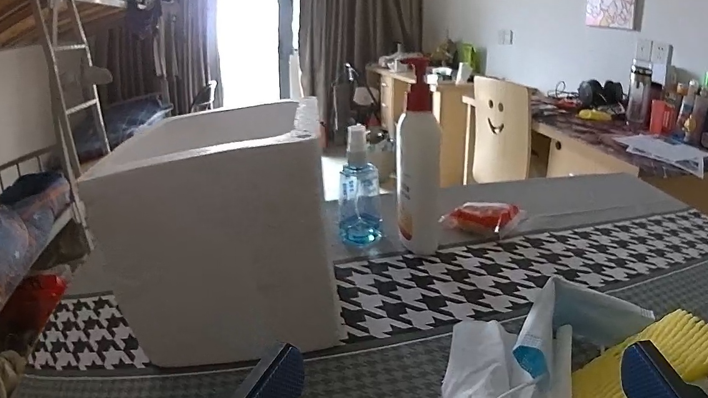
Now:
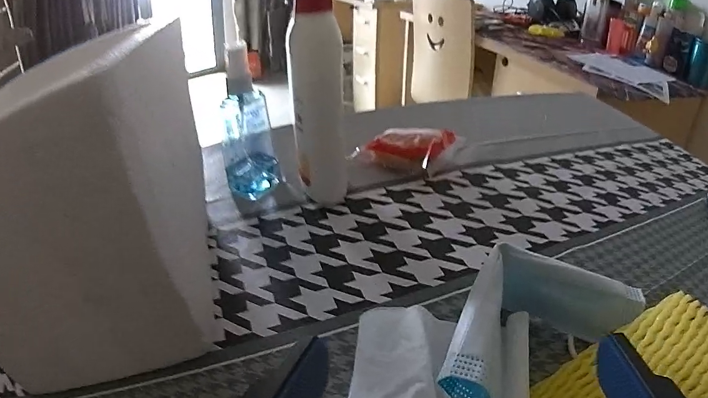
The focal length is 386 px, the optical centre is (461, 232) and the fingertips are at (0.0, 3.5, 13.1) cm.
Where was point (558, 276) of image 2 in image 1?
[594, 300]
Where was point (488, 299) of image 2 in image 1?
[545, 308]
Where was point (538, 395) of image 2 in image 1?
[576, 377]
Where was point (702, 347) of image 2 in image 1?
[691, 341]
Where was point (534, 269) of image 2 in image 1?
[577, 295]
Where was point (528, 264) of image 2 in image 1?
[573, 292]
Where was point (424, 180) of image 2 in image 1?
[496, 242]
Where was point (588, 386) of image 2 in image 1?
[611, 365]
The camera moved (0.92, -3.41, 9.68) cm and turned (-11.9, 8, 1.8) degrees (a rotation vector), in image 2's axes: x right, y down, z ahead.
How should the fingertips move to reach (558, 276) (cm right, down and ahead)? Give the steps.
Same point in image 1: (594, 300)
Lens distortion: small
Corrected for the turn = (594, 300) rotated by (11.9, -8, -1.8) degrees = (535, 215)
Shift in y = 215 - 276 = -61 px
Pixels from centre = 215 - 232 = -17 px
Depth = (focal length × move down - pixels from centre × move ahead) / shift = (386 × (-3.41) - (-17) × 9.68) / (-61) = (-1316.26 - (-164.56)) / (-61) = -1151.7 / (-61) = 18.9 cm
Right of the camera = (x - centre x) × depth / focal length = (558 - 461) × 18.9 / 386 = 4.7 cm
Down from the camera = (y - centre y) × depth / focal length = (276 - 232) × 18.9 / 386 = 2.2 cm
Offset = (right, down, depth) - fingertips = (4.7, 2.2, 18.9) - (0.0, 3.5, 13.1) = (4.7, -1.3, 5.8) cm
Is that point where the fingertips would close? no
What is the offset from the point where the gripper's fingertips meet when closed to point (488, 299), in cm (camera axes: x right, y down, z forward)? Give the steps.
Same point in image 1: (545, 308)
Lens distortion: small
Corrected for the turn = (545, 308) rotated by (11.9, -8, -1.8) degrees = (490, 224)
Shift in y = 224 - 299 = -75 px
Pixels from centre = 224 - 232 = -8 px
Depth = (focal length × move down - pixels from centre × move ahead) / shift = (386 × (-3.41) - (-8) × 9.68) / (-75) = (-1316.26 - (-77.44)) / (-75) = -1238.82 / (-75) = 16.5 cm
Right of the camera = (x - centre x) × depth / focal length = (488 - 461) × 16.5 / 386 = 1.2 cm
Down from the camera = (y - centre y) × depth / focal length = (299 - 232) × 16.5 / 386 = 2.9 cm
Offset = (right, down, depth) - fingertips = (1.2, 2.9, 16.5) - (0.0, 3.5, 13.1) = (1.2, -0.6, 3.4) cm
Is that point where the fingertips would close? no
